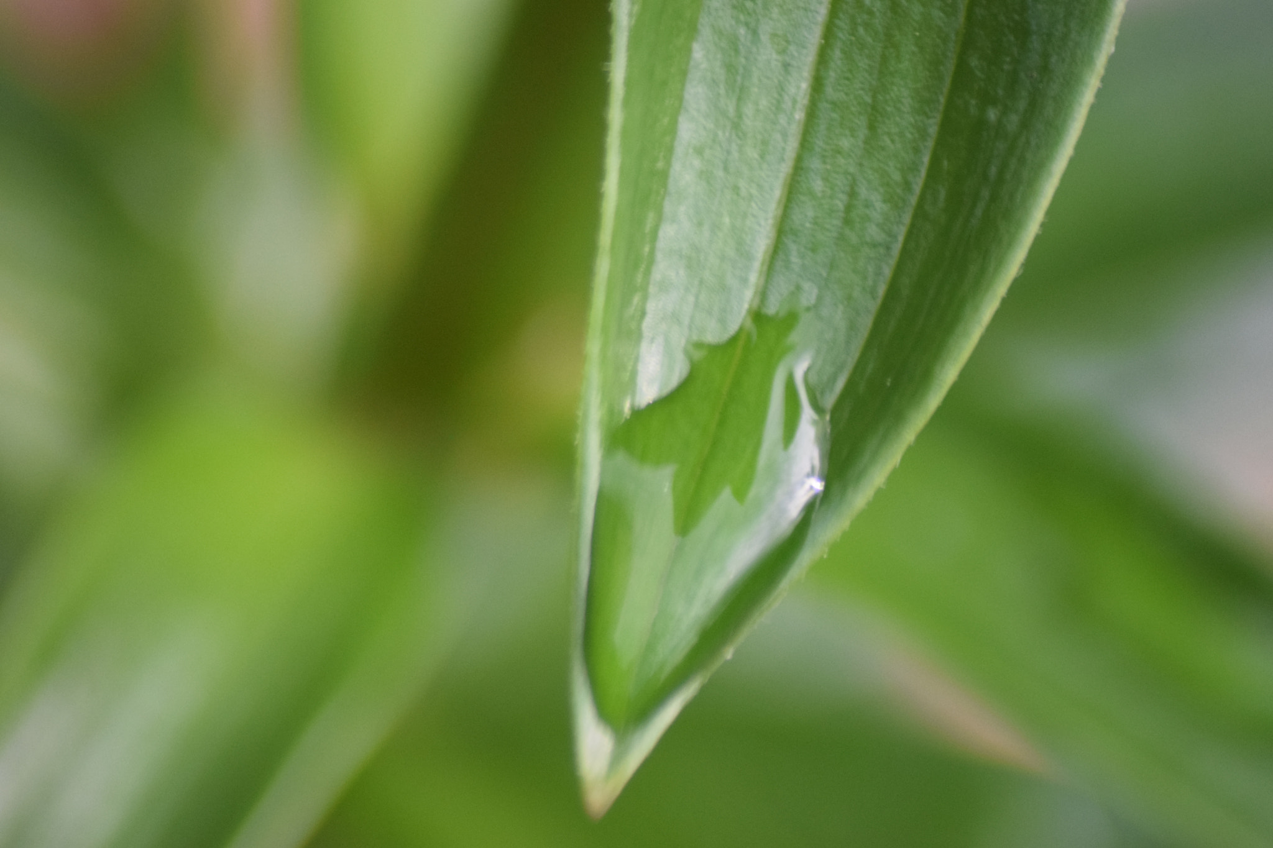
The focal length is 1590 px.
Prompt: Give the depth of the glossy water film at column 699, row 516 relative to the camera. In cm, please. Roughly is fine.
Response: Estimated at 5cm.

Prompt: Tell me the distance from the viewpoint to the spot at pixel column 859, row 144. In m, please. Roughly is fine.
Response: Approximately 0.05m.

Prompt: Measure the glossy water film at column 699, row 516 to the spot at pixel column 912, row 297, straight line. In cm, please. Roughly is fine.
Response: About 1cm, straight-line.

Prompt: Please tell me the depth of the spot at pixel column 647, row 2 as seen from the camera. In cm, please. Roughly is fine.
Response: The depth is 5cm.

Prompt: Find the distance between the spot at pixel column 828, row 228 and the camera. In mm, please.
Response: Roughly 53mm from the viewpoint.

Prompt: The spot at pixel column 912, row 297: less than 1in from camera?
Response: no

